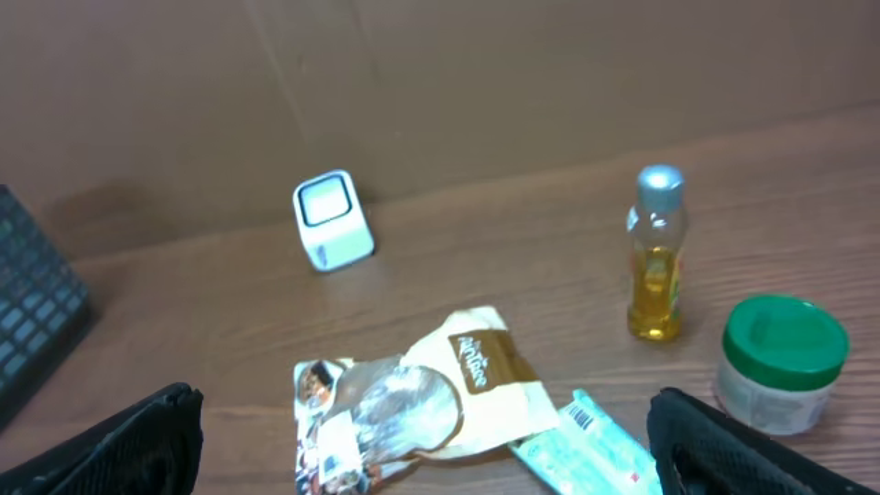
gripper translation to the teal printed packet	right by 0.111 m, then down by 0.210 m, then forward by 0.166 m
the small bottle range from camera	0.341 m
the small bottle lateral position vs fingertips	right by 0.169 m
